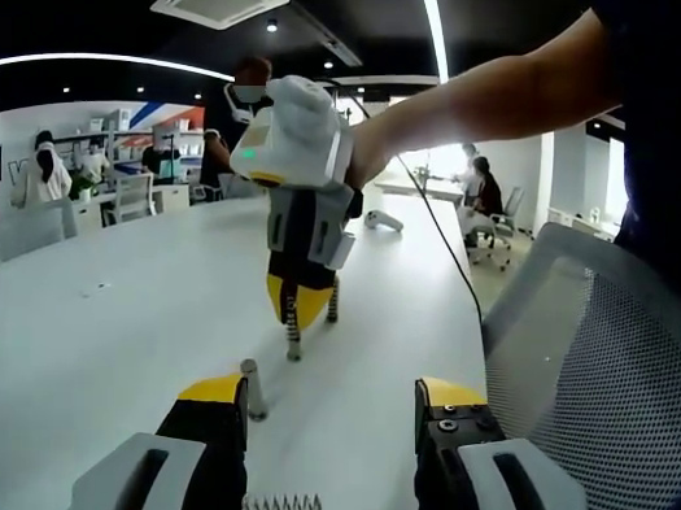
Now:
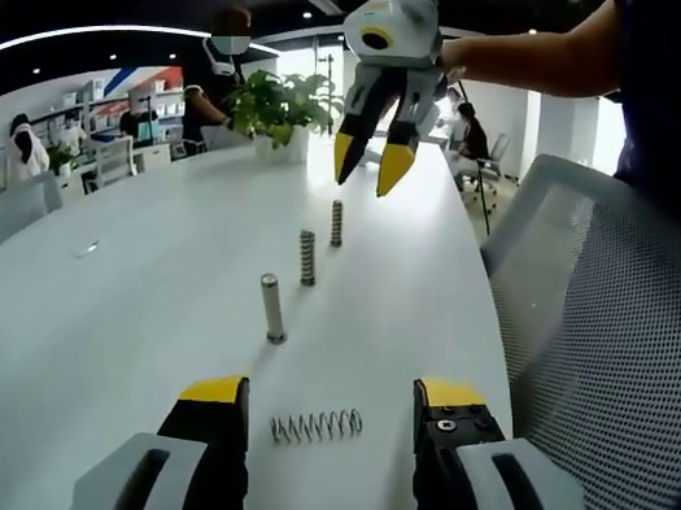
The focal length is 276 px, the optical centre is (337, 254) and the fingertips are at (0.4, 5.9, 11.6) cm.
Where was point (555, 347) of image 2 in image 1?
[550, 414]
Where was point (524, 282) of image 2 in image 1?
[523, 353]
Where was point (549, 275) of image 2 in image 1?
[547, 348]
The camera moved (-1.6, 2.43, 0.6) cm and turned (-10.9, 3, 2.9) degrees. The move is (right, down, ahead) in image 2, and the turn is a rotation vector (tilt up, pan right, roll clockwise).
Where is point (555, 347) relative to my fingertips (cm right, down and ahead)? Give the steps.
In image 1: (550, 414)
Lens distortion: too large to triangulate
Depth by eye: about 17.7 cm
Right of the camera: about 19.4 cm
Down from the camera: about 8.2 cm
From the fingertips = (right, down, depth) - fingertips = (19.4, 8.2, 17.7) - (0.4, 5.9, 11.6) = (19.0, 2.3, 6.1) cm
Is that point where the fingertips would close? no
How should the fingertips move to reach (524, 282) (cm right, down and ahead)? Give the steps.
In image 1: (523, 353)
Lens distortion: too large to triangulate
Depth by eye: about 25.4 cm
Right of the camera: about 20.8 cm
Down from the camera: about 3.1 cm
From the fingertips = (right, down, depth) - fingertips = (20.8, 3.1, 25.4) - (0.4, 5.9, 11.6) = (20.4, -2.8, 13.8) cm
Is that point where the fingertips would close? no
